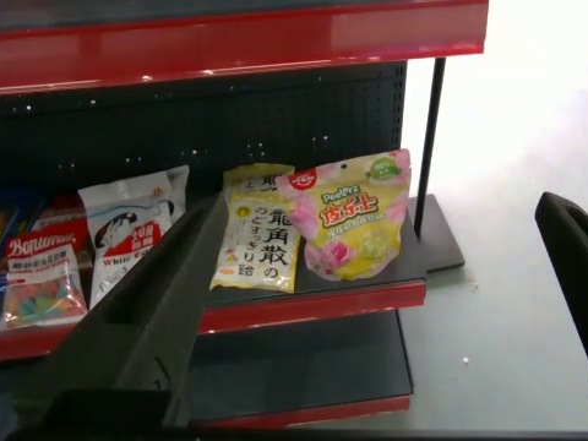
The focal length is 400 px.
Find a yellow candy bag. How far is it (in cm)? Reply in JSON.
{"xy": [346, 196], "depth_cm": 53.1}
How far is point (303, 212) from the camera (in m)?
0.531
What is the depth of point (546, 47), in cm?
185.3
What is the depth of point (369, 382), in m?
0.919
